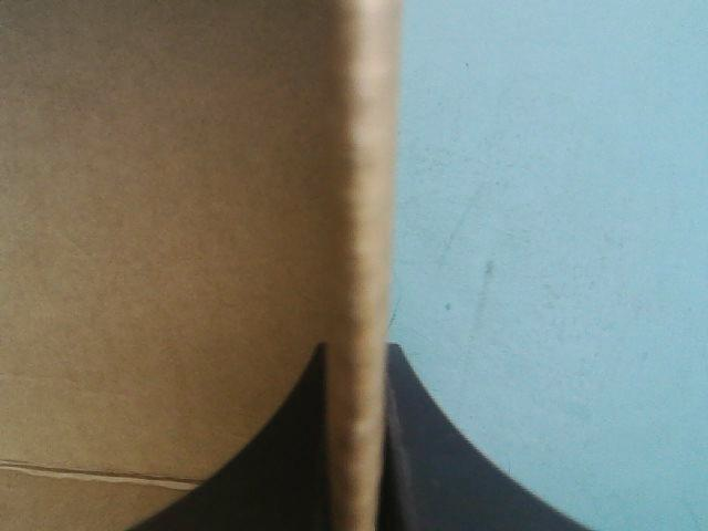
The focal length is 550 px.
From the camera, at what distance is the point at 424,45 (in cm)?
39.6

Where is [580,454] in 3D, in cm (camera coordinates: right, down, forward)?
(14.2, 13.4, 34.4)

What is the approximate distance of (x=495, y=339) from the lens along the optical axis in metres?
0.357

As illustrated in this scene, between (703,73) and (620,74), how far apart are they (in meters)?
0.060

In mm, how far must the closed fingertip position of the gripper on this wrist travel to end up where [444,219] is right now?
261

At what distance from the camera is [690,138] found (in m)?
0.385

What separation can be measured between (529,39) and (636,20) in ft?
0.265

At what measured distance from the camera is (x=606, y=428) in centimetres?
34.7

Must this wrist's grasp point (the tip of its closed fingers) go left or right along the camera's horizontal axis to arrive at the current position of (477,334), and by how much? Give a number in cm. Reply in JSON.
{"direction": "right", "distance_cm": 8.0}

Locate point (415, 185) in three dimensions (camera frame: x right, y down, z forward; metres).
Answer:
(0.043, -0.038, 0.376)

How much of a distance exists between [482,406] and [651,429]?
0.106 metres

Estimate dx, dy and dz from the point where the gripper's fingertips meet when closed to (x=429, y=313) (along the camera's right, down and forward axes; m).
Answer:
(0.049, 0.016, 0.237)

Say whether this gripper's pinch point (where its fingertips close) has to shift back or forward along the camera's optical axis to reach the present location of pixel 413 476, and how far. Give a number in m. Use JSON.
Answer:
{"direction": "back", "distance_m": 0.051}

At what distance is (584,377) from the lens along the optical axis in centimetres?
35.3

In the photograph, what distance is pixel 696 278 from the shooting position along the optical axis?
1.203 ft

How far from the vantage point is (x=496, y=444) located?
1.131ft

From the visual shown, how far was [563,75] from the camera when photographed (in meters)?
0.393

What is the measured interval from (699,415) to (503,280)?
0.147 metres

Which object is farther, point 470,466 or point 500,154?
point 500,154

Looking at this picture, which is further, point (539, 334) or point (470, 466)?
point (539, 334)

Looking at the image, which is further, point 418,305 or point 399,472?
point 418,305

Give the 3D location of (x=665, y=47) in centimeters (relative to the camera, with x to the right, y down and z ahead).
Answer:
(22.5, -13.9, 39.8)

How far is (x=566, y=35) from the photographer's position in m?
0.399

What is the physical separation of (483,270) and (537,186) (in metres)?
0.070

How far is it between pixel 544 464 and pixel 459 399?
0.064 metres
